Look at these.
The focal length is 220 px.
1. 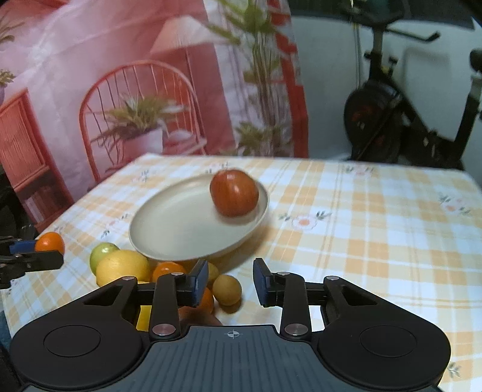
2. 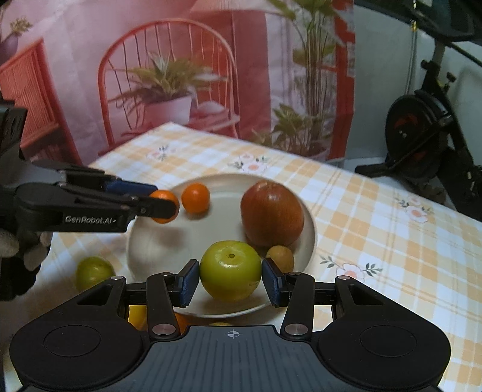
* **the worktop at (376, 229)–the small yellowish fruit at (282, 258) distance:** 5.5 inches.
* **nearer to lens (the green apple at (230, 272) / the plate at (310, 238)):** The green apple.
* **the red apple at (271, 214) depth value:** 7.8 inches.
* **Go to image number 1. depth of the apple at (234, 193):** 10.9 inches.
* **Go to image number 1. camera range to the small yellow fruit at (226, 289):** 7.4 inches.
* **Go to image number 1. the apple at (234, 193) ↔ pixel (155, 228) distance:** 5.1 inches.
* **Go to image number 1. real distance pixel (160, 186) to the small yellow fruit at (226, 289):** 12.5 inches.
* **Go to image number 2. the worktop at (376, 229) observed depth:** 9.1 inches.
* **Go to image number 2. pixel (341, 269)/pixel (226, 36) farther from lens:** Pixel (226, 36).
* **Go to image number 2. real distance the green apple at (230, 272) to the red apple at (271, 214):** 3.3 inches.
